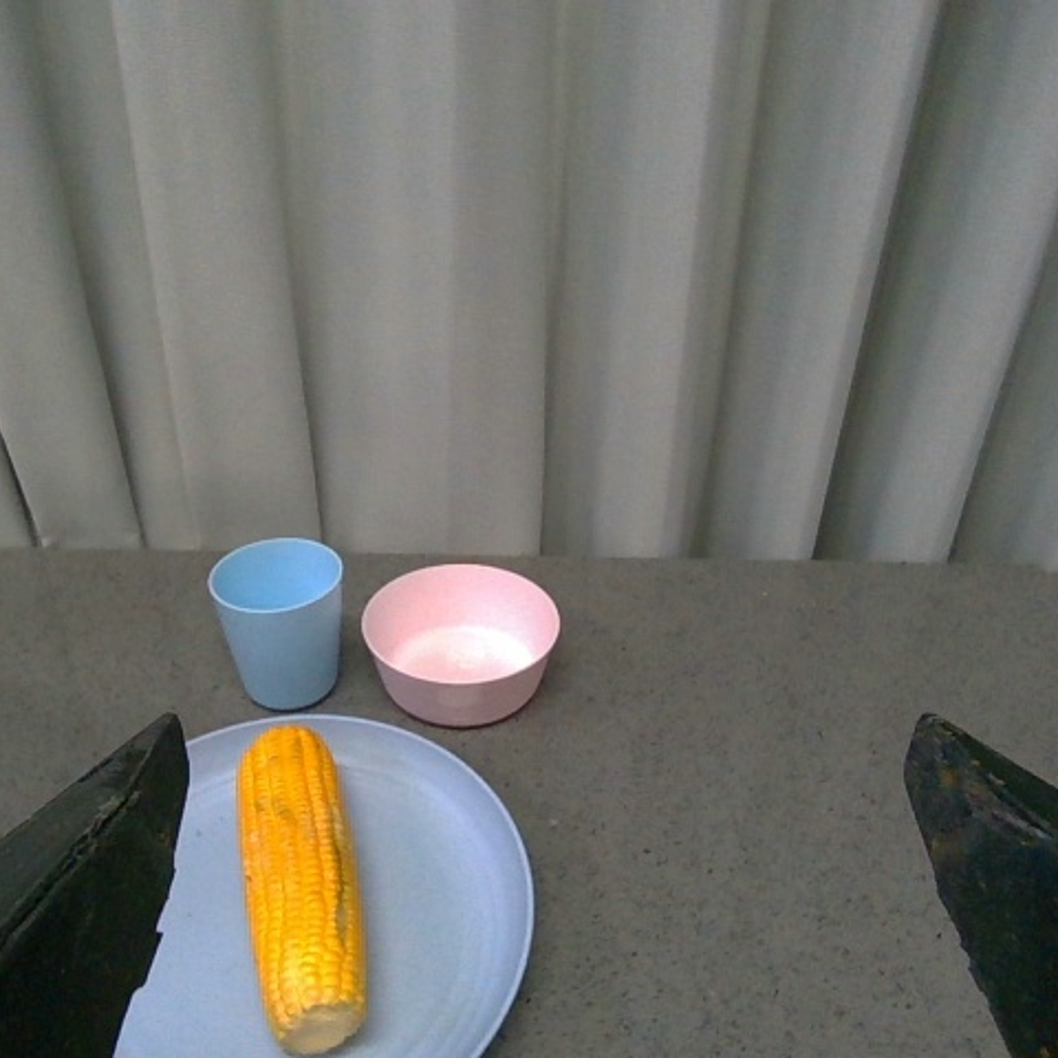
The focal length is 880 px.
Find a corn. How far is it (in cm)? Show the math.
Position in the image: (296, 843)
Endpoints: (248, 895), (357, 883)
Apparent span = √((357 − 248)² + (895 − 883)²) = 110 px
True span ≈ 4.6 cm
Depth = focal length × true span ÷ apparent span = 880 × 4.6 ÷ 110 = 36.8 cm
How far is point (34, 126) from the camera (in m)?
0.531
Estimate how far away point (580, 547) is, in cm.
70.4
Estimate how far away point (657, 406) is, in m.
0.623
